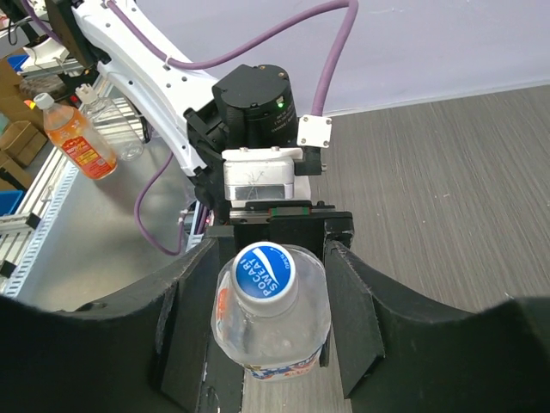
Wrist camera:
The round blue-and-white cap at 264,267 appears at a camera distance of 147mm.
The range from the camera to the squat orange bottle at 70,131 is 673mm.
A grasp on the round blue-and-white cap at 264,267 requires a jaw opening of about 27mm.
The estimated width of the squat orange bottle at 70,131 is 78mm.
